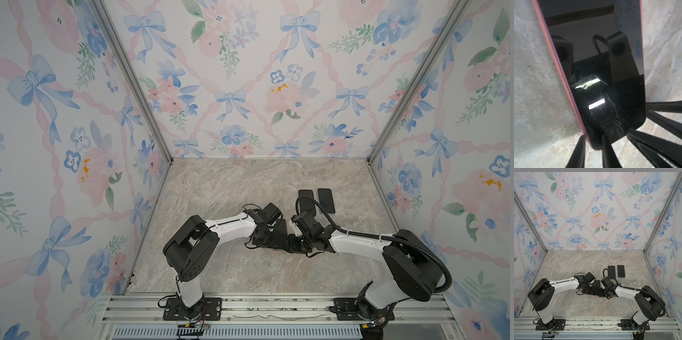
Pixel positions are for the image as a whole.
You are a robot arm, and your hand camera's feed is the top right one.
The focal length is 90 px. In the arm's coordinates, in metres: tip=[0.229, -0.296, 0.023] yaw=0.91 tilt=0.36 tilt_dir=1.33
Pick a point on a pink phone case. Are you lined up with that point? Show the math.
Pink phone case: at (557, 61)
Spot straight below the gripper: (592, 140)
Error right in the image: about -0.024 m
Error up in the image: about 0.072 m
Image right, in the arm's axes = (cos(yaw), sin(yaw)) = (cos(0.91), sin(0.91)) = (0.614, 0.790)
Image up, in the arm's axes = (-sin(yaw), cos(yaw)) = (-0.790, 0.614)
Move = error right * image right + error up * image up = -0.024 * (0.614, 0.790) + 0.072 * (-0.790, 0.614) = (-0.072, 0.025) m
Target = tip + move = (0.229, -0.296) + (-0.072, 0.025) = (0.157, -0.271) m
Length of the move = sqrt((-0.072)^2 + 0.025^2) = 0.076 m
Lined up (within 0.02 m)? 0.076 >= 0.02, so no
